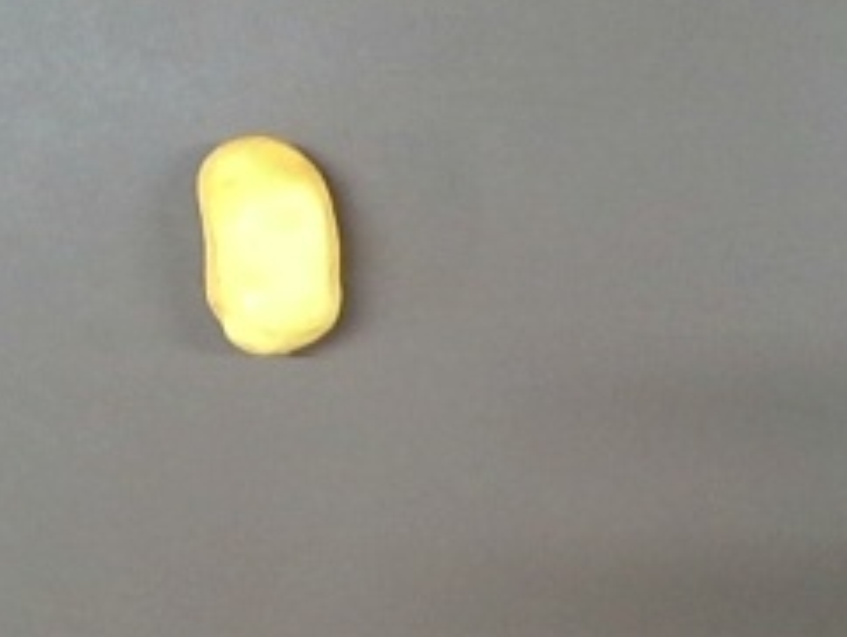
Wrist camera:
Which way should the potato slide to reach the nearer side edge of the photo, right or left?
Left.
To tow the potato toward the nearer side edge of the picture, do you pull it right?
No.
